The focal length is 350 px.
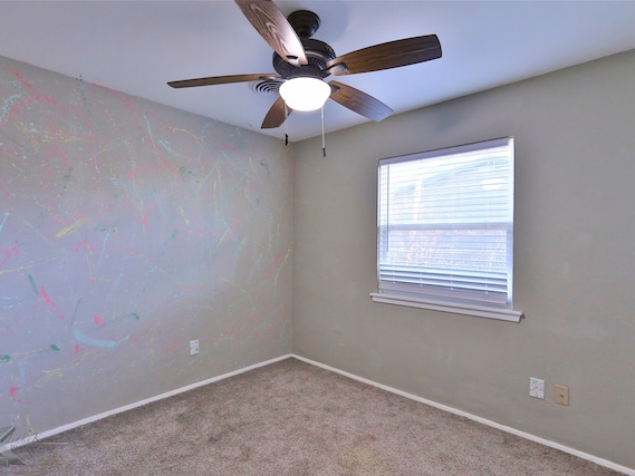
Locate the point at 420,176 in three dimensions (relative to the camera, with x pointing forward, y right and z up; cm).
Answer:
(274, 81, 48)

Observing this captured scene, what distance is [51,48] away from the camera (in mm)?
1992

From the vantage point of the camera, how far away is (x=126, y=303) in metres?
2.57

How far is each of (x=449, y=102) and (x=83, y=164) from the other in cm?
260

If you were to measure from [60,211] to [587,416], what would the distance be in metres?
3.43

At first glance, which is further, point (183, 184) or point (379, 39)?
point (183, 184)

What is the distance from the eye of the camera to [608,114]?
6.32ft

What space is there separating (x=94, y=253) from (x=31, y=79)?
1.12 metres

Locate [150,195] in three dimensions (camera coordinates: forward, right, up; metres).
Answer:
(2.68, -1.26, 0.32)

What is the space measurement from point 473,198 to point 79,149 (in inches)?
106

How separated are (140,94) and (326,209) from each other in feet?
5.86

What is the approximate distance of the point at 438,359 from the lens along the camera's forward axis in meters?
2.62

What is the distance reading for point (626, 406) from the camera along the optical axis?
1.85m

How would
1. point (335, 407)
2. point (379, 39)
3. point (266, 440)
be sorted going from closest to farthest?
point (379, 39), point (266, 440), point (335, 407)

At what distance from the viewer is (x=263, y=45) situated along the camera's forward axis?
1879mm

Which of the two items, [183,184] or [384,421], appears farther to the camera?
[183,184]

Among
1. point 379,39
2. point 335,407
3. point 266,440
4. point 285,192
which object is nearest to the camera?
point 379,39

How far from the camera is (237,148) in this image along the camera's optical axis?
3.23 m

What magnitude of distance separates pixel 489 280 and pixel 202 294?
7.41ft

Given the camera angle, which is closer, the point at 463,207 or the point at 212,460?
the point at 212,460

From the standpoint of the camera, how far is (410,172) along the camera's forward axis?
2.80m

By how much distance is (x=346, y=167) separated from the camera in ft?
10.7

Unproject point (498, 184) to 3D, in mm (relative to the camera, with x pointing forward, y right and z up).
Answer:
(2328, 1224, 361)
